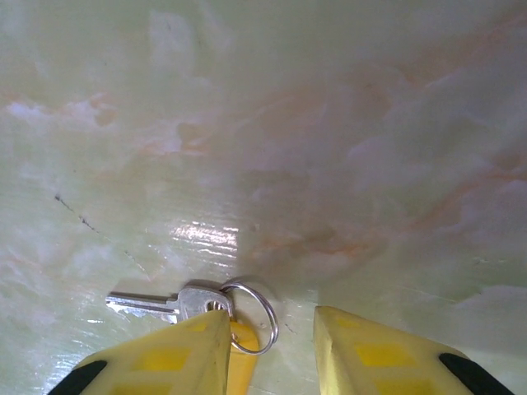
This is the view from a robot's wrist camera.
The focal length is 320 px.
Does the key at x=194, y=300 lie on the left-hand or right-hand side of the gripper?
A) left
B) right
A
